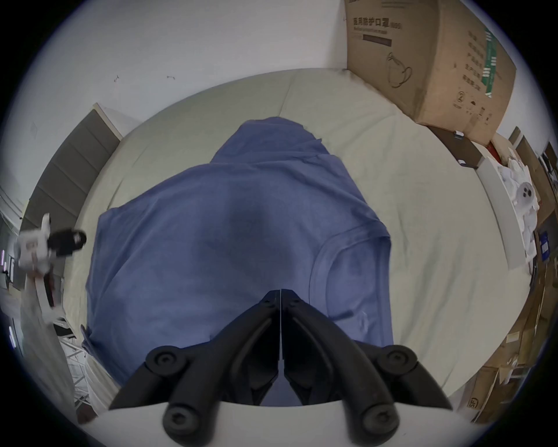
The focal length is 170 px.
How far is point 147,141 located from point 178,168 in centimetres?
38.2

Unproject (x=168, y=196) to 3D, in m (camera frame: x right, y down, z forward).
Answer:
(-0.209, -0.051, 0.265)

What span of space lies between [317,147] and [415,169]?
0.627 ft

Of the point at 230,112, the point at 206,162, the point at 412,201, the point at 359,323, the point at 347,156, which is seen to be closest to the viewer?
the point at 359,323

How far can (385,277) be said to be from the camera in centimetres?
16.5

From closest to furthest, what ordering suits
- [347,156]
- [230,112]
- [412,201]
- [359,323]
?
[359,323]
[412,201]
[347,156]
[230,112]

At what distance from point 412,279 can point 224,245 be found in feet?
0.840

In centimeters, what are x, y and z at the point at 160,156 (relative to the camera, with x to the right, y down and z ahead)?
(-33.7, -19.1, 36.5)

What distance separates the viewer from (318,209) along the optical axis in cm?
21.9

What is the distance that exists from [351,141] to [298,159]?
0.382 feet

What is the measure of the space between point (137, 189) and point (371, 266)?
525 millimetres

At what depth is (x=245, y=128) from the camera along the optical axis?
1.075 feet

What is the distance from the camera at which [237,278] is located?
0.650 feet

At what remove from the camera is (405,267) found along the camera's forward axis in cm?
16.5

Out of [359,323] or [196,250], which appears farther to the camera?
[196,250]

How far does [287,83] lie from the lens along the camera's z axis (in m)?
0.466

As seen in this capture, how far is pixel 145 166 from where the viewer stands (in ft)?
1.187

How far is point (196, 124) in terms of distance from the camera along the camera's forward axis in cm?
40.8

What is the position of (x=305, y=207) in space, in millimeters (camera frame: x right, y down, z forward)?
(37, -22, 223)

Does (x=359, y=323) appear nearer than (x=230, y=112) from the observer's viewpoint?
Yes

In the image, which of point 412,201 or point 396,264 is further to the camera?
point 412,201

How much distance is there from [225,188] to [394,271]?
27.4 centimetres

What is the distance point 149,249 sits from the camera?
231mm
